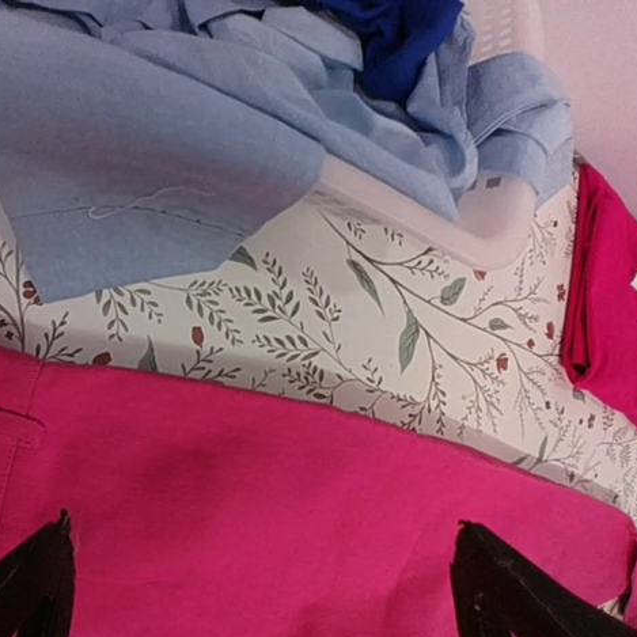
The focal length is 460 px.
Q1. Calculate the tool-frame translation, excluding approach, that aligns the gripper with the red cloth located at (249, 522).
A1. 0.3 inches to the left, 4.1 inches down

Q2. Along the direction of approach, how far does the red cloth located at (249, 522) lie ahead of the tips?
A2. roughly 3.8 inches

